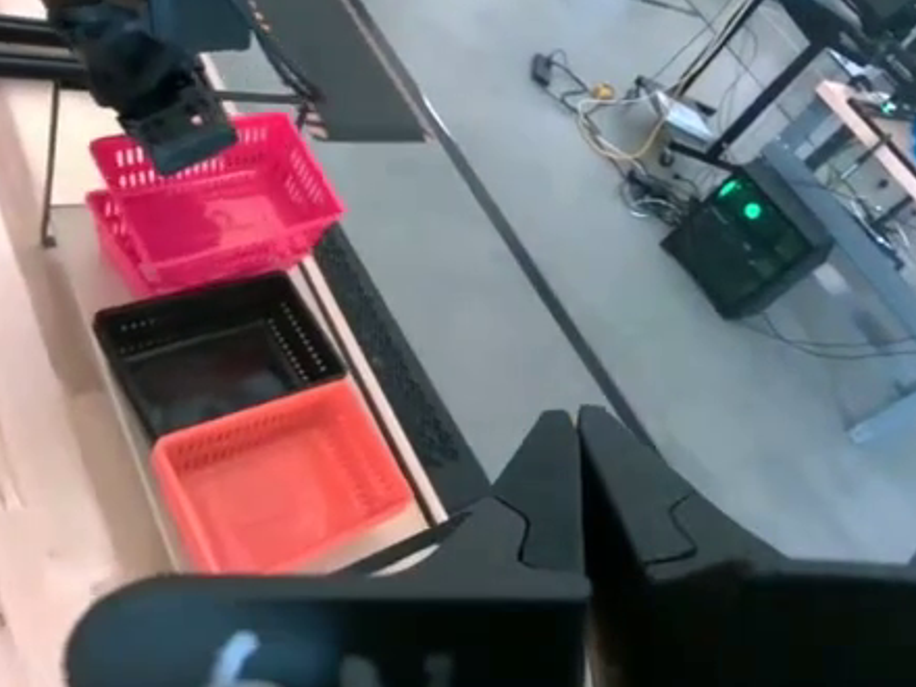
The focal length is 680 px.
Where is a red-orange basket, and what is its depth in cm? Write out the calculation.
Position in the image: (277, 477)
Edges: (174, 522), (387, 450)
Apparent size = √((387 − 174)² + (522 − 450)²) = 225 px
True size ≈ 15.9 cm
Distance = focal length × true size ÷ apparent size = 680 × 15.9 ÷ 225 = 48.1 cm
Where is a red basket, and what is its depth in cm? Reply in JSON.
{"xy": [227, 219], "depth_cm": 61.7}
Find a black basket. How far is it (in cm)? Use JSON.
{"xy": [213, 348], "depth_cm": 56.9}
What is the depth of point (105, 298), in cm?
55.8
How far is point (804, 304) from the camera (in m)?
3.256
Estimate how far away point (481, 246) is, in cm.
231.8
